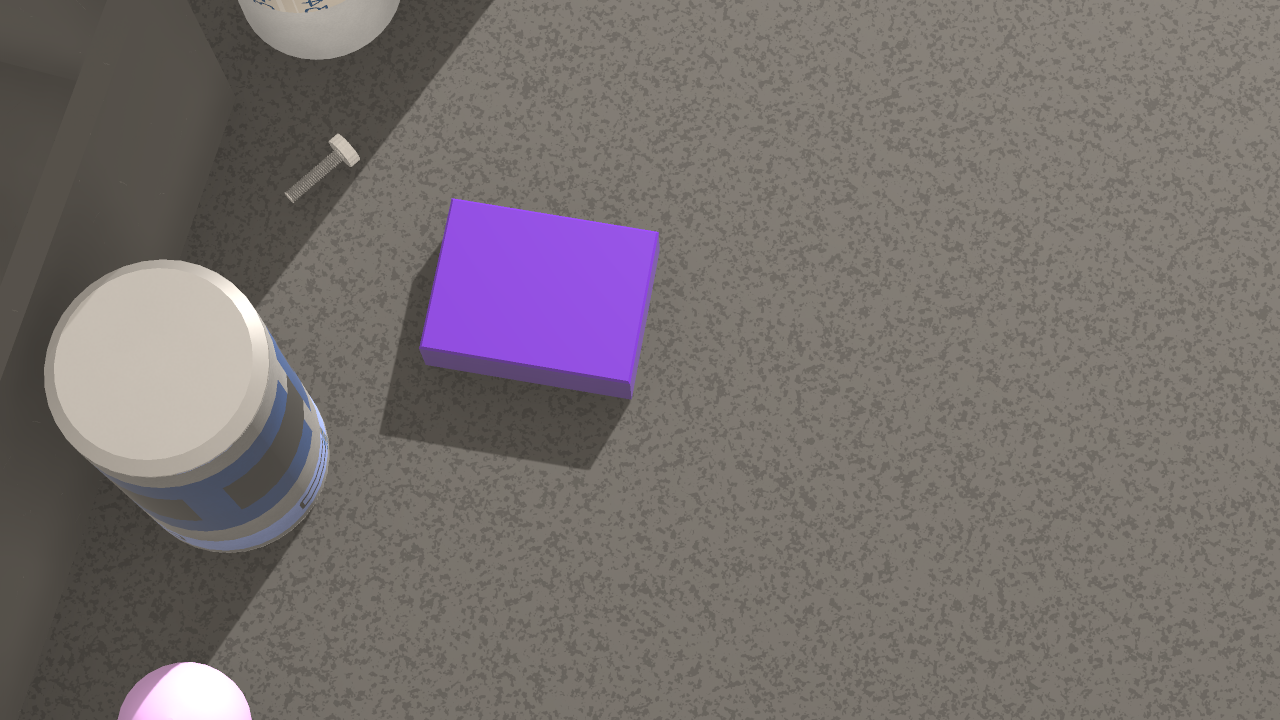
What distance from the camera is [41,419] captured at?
69.6 cm

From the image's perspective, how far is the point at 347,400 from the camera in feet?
2.54

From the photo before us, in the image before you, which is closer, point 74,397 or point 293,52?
point 74,397

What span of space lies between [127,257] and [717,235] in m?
0.20

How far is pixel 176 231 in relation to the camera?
78.0 centimetres

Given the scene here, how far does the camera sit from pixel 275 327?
783 millimetres

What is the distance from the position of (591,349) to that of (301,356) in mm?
104

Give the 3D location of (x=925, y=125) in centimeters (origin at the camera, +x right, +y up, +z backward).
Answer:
(10.1, 8.3, -79.8)

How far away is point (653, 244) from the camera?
766 mm

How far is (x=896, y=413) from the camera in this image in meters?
0.77

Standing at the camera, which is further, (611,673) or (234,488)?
(611,673)

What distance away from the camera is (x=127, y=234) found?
0.73 metres

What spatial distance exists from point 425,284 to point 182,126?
0.325ft

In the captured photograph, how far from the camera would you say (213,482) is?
2.193 ft

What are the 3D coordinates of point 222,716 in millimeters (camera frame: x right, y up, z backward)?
(-132, -113, -710)

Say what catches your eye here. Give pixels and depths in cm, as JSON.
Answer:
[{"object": "box", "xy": [540, 298], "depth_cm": 76.1}]

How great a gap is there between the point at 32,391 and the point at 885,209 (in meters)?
0.30

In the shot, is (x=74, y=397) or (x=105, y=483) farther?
(x=105, y=483)
